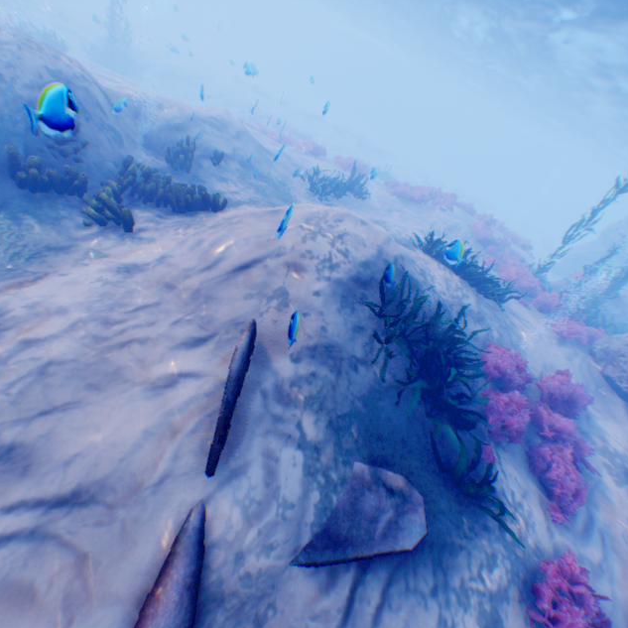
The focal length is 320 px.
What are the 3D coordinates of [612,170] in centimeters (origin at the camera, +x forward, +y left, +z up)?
(5520, -5206, 2512)

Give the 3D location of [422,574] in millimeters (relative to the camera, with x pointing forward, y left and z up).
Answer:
(3902, -1327, -3199)

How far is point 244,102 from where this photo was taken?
32.6 metres

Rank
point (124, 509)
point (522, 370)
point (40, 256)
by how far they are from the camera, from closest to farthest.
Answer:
point (124, 509), point (40, 256), point (522, 370)

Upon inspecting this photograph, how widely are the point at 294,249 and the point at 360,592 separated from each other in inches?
192

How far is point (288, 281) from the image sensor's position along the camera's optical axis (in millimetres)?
5328

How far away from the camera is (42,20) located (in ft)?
80.9

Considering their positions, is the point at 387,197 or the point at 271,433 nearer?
the point at 271,433

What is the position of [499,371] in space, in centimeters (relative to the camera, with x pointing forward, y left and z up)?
(712, -416, -128)

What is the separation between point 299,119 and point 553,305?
115ft

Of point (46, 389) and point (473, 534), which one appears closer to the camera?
point (46, 389)

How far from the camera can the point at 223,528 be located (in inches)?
132

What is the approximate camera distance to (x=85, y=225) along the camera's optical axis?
21.5ft

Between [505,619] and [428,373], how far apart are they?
10.8ft

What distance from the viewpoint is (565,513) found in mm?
5536

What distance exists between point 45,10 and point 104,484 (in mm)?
39889

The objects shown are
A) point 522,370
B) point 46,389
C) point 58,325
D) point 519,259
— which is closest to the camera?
point 46,389

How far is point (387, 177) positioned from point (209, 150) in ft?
72.2

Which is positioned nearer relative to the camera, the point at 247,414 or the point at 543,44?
the point at 247,414

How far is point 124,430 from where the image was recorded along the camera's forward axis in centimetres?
360

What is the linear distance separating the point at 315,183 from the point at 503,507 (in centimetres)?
1384

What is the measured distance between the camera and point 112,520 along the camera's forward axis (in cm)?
315

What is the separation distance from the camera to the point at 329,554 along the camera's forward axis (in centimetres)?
353
